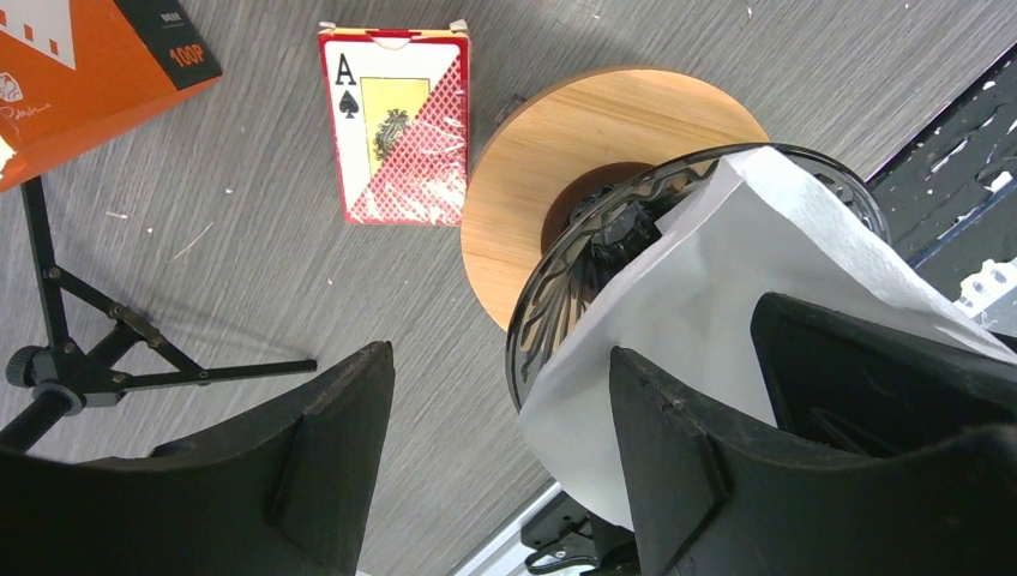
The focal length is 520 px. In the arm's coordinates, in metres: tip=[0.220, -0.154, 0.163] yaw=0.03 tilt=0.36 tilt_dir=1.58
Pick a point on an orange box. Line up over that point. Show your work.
Orange box: at (103, 59)
Spot straight below the gripper: (500, 265)
Offset right in the picture ≈ -0.138 m
Offset up in the picture ≈ 0.072 m
Picture right, in the arm's axes = (cos(yaw), sin(yaw)) = (cos(0.03), sin(0.03)) = (1.000, 0.030)
Picture up, in the arm's axes = (-sin(yaw), cos(yaw)) = (-0.030, 1.000)
Move = offset right × picture right + offset up × picture up = -0.138 × (1.000, 0.030) + 0.072 × (-0.030, 1.000) = (-0.140, 0.068) m
Target = tip + move = (0.220, -0.154) + (-0.140, 0.068) = (0.080, -0.086) m
Length of the move = √((-0.140)² + 0.068²) = 0.156 m
Lined up to begin with (within 0.02 m)? 0.156 ≥ 0.02, so no
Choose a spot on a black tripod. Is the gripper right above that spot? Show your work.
Black tripod: at (72, 378)
Spot straight below the gripper: (500, 265)
Offset right in the picture ≈ -0.219 m
Offset up in the picture ≈ -0.077 m
Picture right, in the arm's axes = (cos(yaw), sin(yaw)) = (cos(0.03), sin(0.03)) = (1.000, 0.030)
Picture up, in the arm's axes = (-sin(yaw), cos(yaw)) = (-0.030, 1.000)
Move = offset right × picture right + offset up × picture up = -0.219 × (1.000, 0.030) + (-0.077) × (-0.030, 1.000) = (-0.217, -0.084) m
Target = tip + move = (0.220, -0.154) + (-0.217, -0.084) = (0.003, -0.238) m
Length of the move = √((-0.217)² + (-0.084)²) = 0.233 m
Lined up (within 0.02 m)? 0.233 ≥ 0.02, so no
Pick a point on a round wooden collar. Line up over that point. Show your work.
Round wooden collar: at (623, 119)
Spot straight below the gripper: (500, 265)
Offset right in the picture ≈ 0.041 m
Offset up in the picture ≈ 0.055 m
Picture right, in the arm's axes = (cos(yaw), sin(yaw)) = (cos(0.03), sin(0.03)) = (1.000, 0.030)
Picture up, in the arm's axes = (-sin(yaw), cos(yaw)) = (-0.030, 1.000)
Move = offset right × picture right + offset up × picture up = 0.041 × (1.000, 0.030) + 0.055 × (-0.030, 1.000) = (0.039, 0.056) m
Target = tip + move = (0.220, -0.154) + (0.039, 0.056) = (0.259, -0.098) m
Length of the move = √(0.039² + 0.056²) = 0.068 m
Lined up to begin with (within 0.02 m)? 0.068 ≥ 0.02, so no
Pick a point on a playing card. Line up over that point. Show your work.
Playing card: at (397, 75)
Spot straight below the gripper: (500, 265)
Offset right in the picture ≈ -0.046 m
Offset up in the picture ≈ 0.060 m
Picture right, in the arm's axes = (cos(yaw), sin(yaw)) = (cos(0.03), sin(0.03)) = (1.000, 0.030)
Picture up, in the arm's axes = (-sin(yaw), cos(yaw)) = (-0.030, 1.000)
Move = offset right × picture right + offset up × picture up = -0.046 × (1.000, 0.030) + 0.060 × (-0.030, 1.000) = (-0.048, 0.059) m
Target = tip + move = (0.220, -0.154) + (-0.048, 0.059) = (0.172, -0.095) m
Length of the move = √((-0.048)² + 0.059²) = 0.076 m
Lined up to begin with (within 0.02 m)? 0.076 ≥ 0.02, so no
